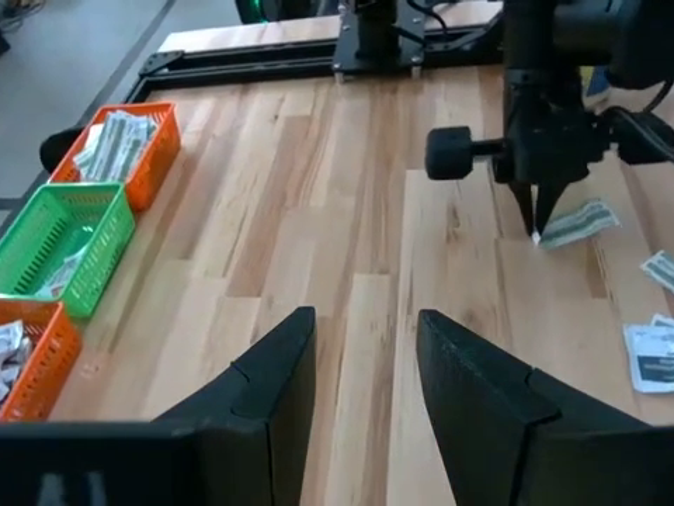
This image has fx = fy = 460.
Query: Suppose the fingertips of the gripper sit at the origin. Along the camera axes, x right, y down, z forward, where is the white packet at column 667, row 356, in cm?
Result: (24.4, 5.6, 23.0)
